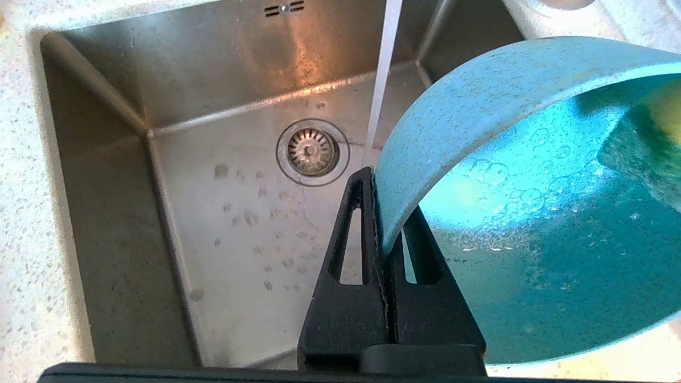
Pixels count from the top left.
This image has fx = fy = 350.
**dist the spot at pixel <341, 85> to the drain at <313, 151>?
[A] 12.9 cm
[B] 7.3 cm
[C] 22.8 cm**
A

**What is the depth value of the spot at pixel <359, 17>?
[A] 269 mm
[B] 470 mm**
B

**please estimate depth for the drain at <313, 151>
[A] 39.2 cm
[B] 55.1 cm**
B

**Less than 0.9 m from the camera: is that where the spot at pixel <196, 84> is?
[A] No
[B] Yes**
B

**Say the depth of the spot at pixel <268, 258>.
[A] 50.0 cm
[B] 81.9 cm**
A

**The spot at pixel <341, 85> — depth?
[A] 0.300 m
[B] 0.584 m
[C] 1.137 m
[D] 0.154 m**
B

